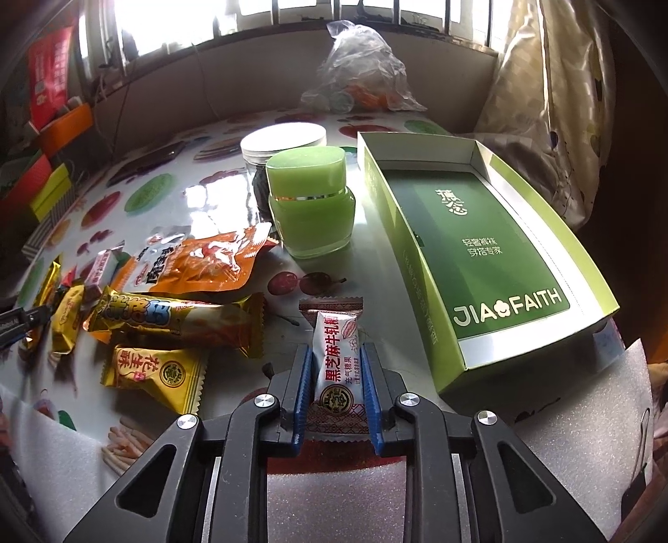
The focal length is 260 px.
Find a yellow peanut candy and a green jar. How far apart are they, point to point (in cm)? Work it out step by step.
Yellow peanut candy: at (154, 372), depth: about 10.5 cm
Green jar: at (311, 205), depth: about 14.0 cm
Gap in the image plane: about 12.1 cm
Depth gap = 14.0 - 10.5 = 3.5 cm
Total distance = sqrt(gap in the image plane^2 + depth gap^2) = sqrt(12.1^2 + 3.5^2) = 12.6 cm
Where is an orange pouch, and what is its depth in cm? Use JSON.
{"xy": [205, 263], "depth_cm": 14.1}
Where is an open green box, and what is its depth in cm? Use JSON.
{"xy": [480, 251], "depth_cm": 16.9}
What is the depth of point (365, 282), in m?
0.160
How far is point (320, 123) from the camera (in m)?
0.376
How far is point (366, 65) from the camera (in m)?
0.333
